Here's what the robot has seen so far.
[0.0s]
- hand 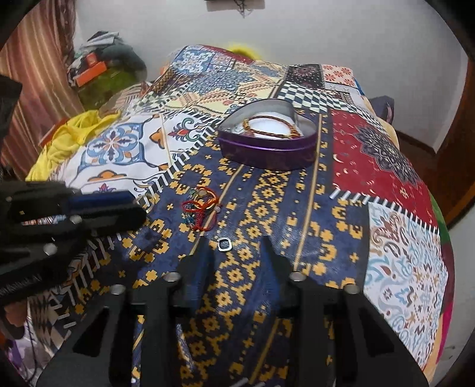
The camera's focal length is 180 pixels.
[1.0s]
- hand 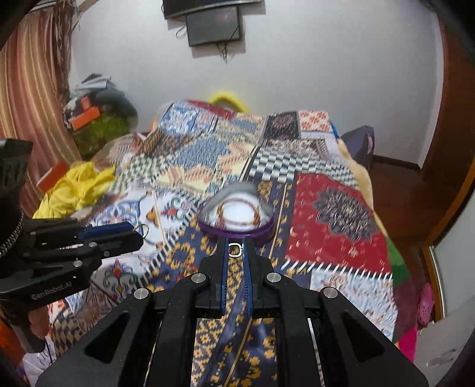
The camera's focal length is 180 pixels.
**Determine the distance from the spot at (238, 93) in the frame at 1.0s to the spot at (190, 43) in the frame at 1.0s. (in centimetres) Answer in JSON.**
{"result_cm": 55.7}

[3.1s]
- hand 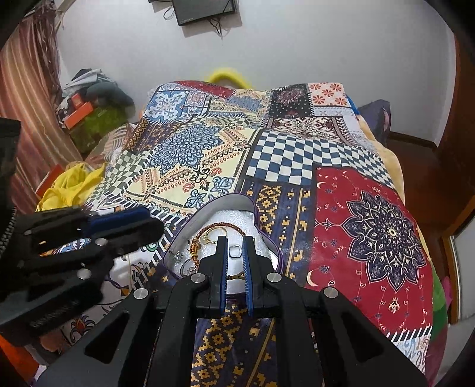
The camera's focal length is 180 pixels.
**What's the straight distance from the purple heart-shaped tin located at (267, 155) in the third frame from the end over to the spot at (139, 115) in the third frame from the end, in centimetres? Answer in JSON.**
{"result_cm": 21.4}

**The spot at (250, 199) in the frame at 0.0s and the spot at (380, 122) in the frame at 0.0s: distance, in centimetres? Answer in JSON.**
{"result_cm": 41.6}

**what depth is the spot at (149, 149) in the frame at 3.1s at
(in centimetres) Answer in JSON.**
{"result_cm": 42.6}

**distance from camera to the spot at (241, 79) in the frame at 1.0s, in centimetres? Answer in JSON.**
{"result_cm": 119.4}

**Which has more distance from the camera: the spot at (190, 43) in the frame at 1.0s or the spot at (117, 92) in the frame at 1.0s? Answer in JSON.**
{"result": "spot at (117, 92) in the frame at 1.0s"}

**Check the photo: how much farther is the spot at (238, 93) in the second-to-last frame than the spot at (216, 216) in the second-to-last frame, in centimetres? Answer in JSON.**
{"result_cm": 102.8}

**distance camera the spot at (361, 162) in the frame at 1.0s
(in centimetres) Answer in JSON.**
{"result_cm": 107.6}

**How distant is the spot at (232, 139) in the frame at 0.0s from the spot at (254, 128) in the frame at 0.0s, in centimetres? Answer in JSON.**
{"result_cm": 3.3}

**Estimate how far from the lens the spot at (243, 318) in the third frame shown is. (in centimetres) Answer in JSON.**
{"result_cm": 12.6}

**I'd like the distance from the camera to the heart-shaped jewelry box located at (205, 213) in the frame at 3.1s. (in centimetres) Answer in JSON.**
{"result_cm": 18.2}

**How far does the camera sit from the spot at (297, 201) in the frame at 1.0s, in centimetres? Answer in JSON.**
{"result_cm": 27.7}

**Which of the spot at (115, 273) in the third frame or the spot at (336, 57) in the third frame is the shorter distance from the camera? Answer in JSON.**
{"result": "spot at (115, 273) in the third frame"}

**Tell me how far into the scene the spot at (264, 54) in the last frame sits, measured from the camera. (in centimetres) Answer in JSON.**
{"result_cm": 94.6}

